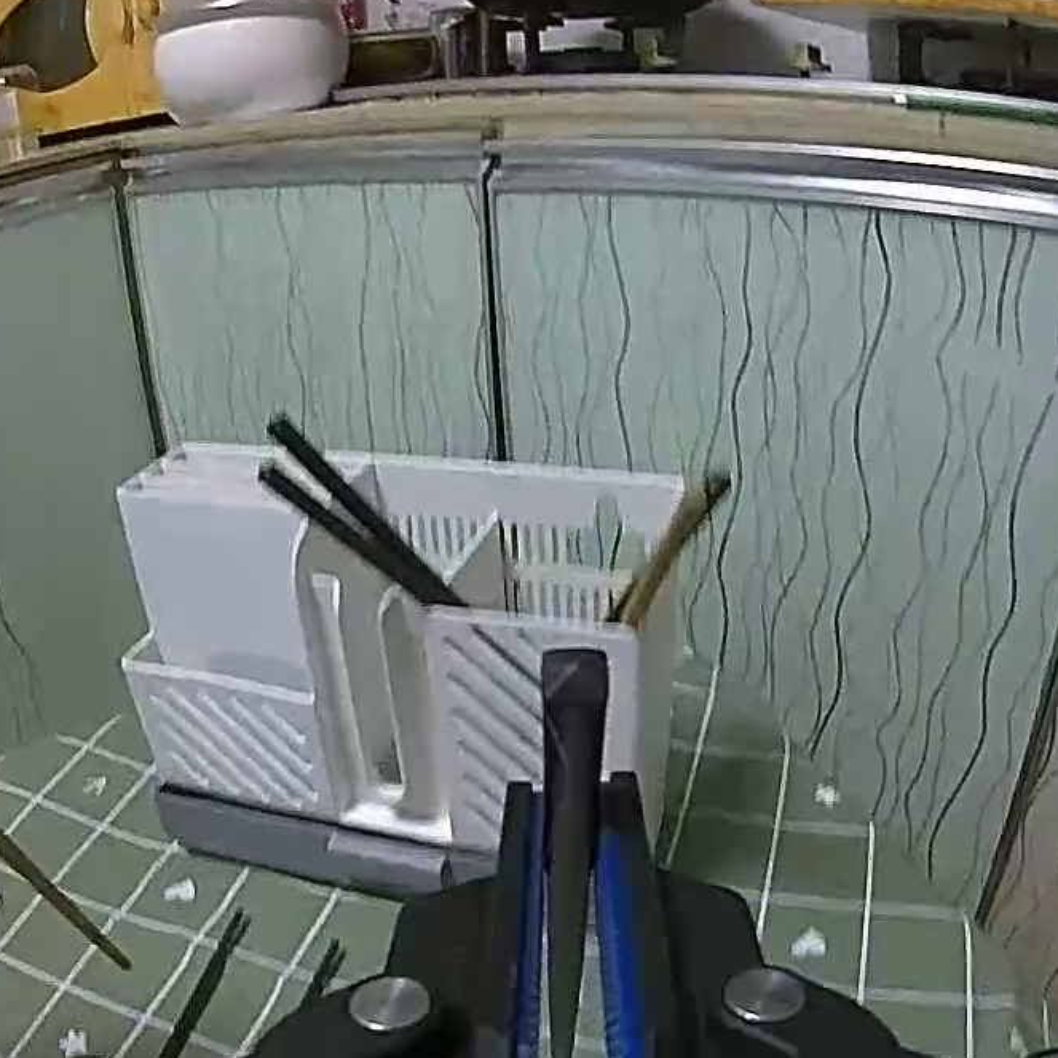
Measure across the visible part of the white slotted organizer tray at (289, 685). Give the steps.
Physical span: about 16.6 cm
Edges: (381, 830), (406, 458)
Apparent span = sqrt((406 - 381)^2 + (830 - 458)^2) = 373 px
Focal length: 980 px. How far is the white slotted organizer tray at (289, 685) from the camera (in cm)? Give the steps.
Distance = focal length * physical span / apparent span = 980 * 16.6 / 373 = 43.6 cm
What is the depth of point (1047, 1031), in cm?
35.3
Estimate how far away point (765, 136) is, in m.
0.567
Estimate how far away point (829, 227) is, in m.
0.574
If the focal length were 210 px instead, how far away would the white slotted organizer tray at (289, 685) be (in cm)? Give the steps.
Distance = focal length * physical span / apparent span = 210 * 16.6 / 373 = 9.3 cm
